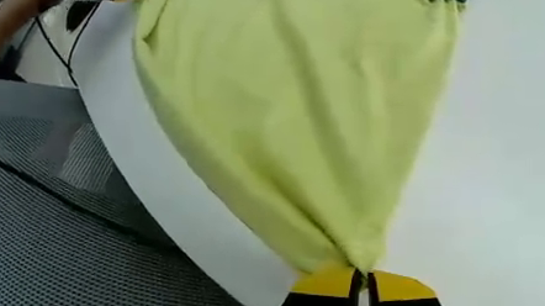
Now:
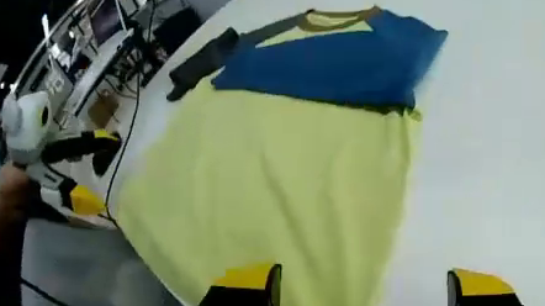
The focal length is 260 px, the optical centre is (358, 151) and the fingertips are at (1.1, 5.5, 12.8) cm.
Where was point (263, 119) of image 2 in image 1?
out of view
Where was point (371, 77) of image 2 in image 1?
out of view
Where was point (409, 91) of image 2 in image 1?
out of view
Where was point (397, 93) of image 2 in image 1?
out of view
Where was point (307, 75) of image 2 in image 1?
out of view
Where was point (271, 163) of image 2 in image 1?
[287, 9]
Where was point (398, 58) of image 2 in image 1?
out of view
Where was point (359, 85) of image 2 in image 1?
out of view
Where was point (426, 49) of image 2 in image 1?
out of view
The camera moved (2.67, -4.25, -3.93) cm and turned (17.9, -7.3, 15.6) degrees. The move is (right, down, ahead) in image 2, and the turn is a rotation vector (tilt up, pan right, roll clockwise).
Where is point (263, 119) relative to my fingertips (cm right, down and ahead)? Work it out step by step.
In image 1: out of view, so can't triangulate
Depth by eye ≈ 27.2 cm
Right of the camera ≈ -10.5 cm
Down from the camera ≈ -3.6 cm
From the fingertips = (right, down, depth) - fingertips = (-10.5, -3.6, 27.2) - (1.1, 5.5, 12.8) = (-11.6, -9.1, 14.4) cm
Between the fingers? no
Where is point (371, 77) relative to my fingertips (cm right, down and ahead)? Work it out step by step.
In image 1: out of view, so can't triangulate
Depth by eye ≈ 25.8 cm
Right of the camera ≈ 1.3 cm
Down from the camera ≈ -7.6 cm
From the fingertips = (right, down, depth) - fingertips = (1.3, -7.6, 25.8) - (1.1, 5.5, 12.8) = (0.2, -13.1, 13.0) cm
Between the fingers? no
